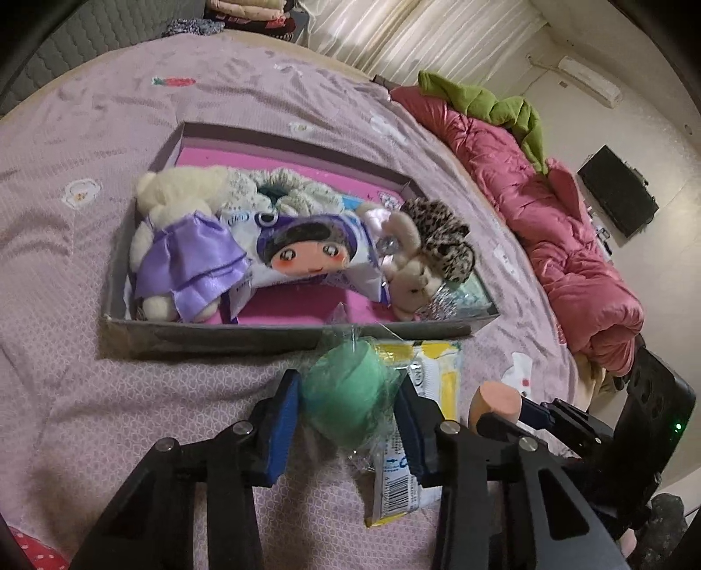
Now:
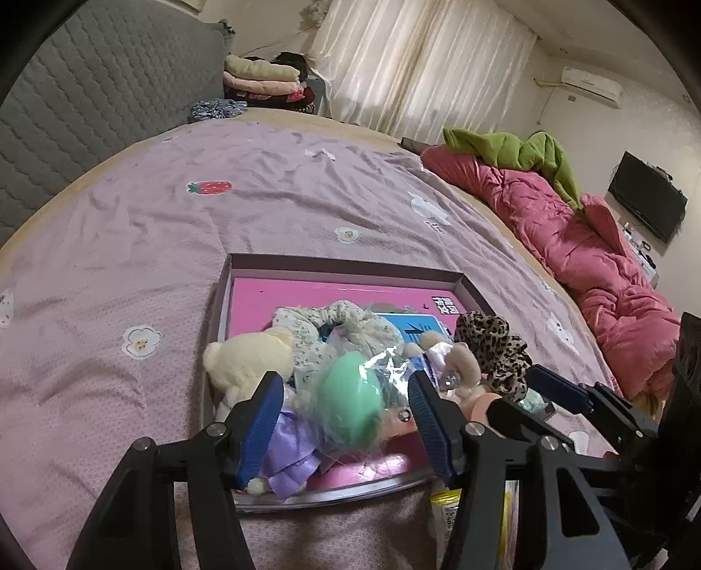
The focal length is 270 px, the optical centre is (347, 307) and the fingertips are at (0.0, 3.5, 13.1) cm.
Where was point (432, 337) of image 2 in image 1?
[370, 205]
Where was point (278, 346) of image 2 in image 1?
[213, 176]
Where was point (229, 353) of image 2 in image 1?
[163, 176]
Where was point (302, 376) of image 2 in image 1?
[229, 218]
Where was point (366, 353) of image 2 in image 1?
[302, 205]
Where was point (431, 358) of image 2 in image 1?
[367, 221]
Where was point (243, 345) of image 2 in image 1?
[179, 170]
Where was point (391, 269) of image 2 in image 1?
[338, 156]
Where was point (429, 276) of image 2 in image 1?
[377, 172]
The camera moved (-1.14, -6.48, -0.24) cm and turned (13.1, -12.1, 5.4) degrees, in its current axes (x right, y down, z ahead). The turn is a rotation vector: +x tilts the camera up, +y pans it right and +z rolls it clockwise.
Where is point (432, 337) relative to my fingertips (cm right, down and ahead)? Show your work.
Match in image 1: (370, 205)
Lens distortion: too large to triangulate
Depth ≈ 22.2 cm
Right of the camera ≈ 7.3 cm
Down from the camera ≈ 2.6 cm
From the fingertips = (right, down, depth) - fingertips = (7.3, 2.6, 22.2) - (0.0, 3.5, 13.1) = (7.3, -0.9, 9.1) cm
If I closed now, would that point be between the fingertips? no
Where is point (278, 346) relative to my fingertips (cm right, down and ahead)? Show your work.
Match in image 1: (213, 176)
Lens distortion: too large to triangulate
Depth ≈ 16.8 cm
Right of the camera = (x - centre x) * depth / focal length = (278 - 347) * 16.8 / 270 = -4.3 cm
Down from the camera = (y - centre y) * depth / focal length = (346 - 307) * 16.8 / 270 = 2.4 cm
From the fingertips = (right, down, depth) - fingertips = (-4.3, 2.4, 16.8) - (0.0, 3.5, 13.1) = (-4.3, -1.1, 3.7) cm
If I closed now, would that point be between the fingertips? no
